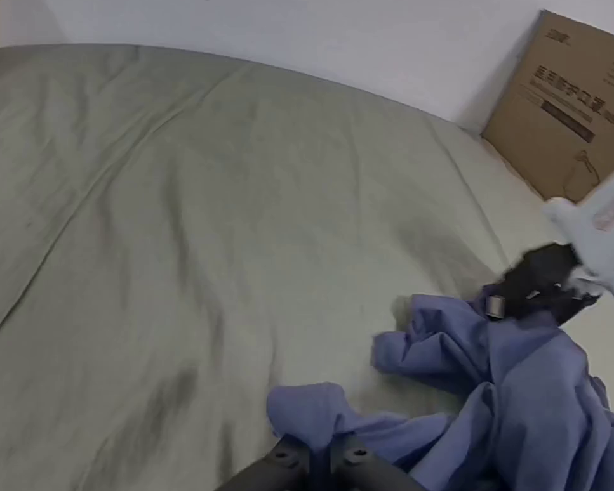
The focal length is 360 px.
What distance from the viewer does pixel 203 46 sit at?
0.83 metres

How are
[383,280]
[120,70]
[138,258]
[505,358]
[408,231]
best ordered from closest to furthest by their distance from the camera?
[505,358] < [138,258] < [383,280] < [408,231] < [120,70]

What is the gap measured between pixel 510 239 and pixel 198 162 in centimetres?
45.6

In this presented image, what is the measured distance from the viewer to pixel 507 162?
0.94 metres

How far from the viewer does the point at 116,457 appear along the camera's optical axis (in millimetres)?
151

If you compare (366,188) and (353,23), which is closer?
(366,188)

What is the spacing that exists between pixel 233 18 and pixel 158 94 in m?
0.43

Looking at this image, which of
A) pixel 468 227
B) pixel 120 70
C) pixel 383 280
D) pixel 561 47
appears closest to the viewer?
pixel 383 280

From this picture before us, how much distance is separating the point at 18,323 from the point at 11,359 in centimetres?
2.7

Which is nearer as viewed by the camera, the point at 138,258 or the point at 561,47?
the point at 138,258

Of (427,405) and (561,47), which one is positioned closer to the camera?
(427,405)

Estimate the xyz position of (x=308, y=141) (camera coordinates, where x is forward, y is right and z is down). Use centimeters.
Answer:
(52.6, 0.2, -15.5)

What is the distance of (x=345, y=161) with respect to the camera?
0.51 meters

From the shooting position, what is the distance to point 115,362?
19.2 centimetres

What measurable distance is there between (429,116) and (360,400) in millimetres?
970

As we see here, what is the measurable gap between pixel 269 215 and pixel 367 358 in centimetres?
17.0

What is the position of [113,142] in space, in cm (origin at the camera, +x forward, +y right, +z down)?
(37.9, -22.7, -12.6)

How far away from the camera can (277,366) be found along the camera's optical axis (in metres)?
0.23

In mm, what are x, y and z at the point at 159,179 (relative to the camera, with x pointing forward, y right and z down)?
(346, -149, -70)

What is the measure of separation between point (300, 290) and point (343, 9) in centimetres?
85.6

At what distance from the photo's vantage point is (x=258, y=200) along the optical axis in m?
0.36

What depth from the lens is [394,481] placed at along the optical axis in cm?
7.1

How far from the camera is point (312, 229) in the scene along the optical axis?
35.3cm
